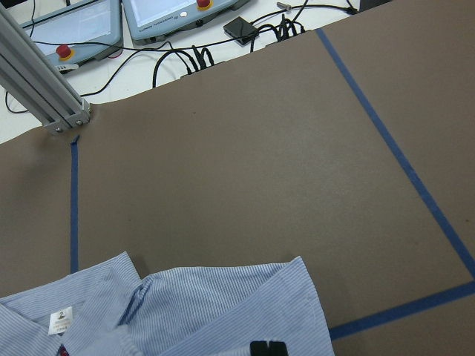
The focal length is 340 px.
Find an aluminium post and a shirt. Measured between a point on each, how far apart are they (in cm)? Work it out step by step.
Aluminium post: pixel (44, 96), depth ≈ 46.5 cm
Shirt: pixel (208, 311), depth ≈ 33.9 cm
Difference across the image ≈ 33.6 cm
Depth difference = 46.5 − 33.9 = 12.6 cm
Straight-line distance = √(difference across the image² + depth difference²) = √(33.6² + 12.6²) = 35.9 cm
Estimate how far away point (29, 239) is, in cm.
43.8
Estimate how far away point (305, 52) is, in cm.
50.2
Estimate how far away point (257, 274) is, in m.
0.347
